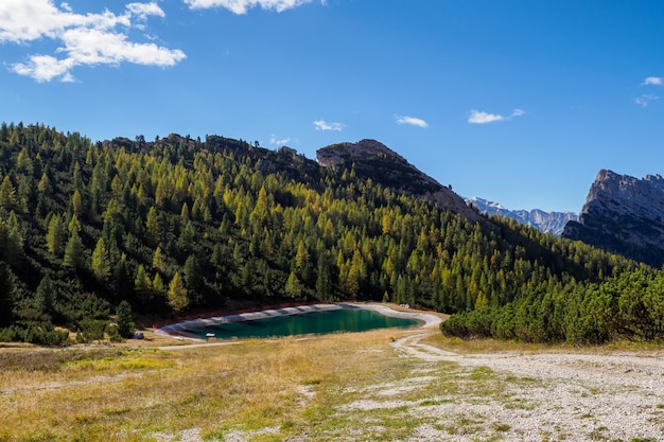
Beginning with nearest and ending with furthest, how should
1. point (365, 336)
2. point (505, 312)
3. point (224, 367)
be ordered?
point (224, 367) → point (505, 312) → point (365, 336)

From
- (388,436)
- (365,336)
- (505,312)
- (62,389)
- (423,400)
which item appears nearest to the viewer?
(388,436)

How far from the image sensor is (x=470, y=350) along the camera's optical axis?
4509 cm

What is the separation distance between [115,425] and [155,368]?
2231 centimetres

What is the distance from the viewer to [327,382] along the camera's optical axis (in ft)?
99.7

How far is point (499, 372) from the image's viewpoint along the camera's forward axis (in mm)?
26250

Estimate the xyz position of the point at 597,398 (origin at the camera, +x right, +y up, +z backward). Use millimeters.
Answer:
(10555, -7036, -17516)

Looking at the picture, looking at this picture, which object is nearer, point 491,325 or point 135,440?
point 135,440

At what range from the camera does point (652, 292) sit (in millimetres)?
29453

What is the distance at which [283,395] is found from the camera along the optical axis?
26.0m

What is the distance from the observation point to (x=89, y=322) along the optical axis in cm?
7738

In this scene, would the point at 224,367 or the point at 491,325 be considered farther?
the point at 491,325

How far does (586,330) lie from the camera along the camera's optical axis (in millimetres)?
34031

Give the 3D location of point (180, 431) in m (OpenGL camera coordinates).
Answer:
(-6.71, -9.36, -19.56)

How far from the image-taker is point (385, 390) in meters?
25.1

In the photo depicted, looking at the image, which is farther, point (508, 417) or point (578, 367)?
point (578, 367)

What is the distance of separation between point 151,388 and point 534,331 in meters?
33.2

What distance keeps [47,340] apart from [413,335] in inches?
2112

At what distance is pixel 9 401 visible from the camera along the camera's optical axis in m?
25.8

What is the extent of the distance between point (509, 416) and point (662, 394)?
596cm

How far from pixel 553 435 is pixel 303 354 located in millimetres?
37581

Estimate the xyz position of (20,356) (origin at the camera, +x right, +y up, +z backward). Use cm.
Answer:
(-2937, -1281, -4159)

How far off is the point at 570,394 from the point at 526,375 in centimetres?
573
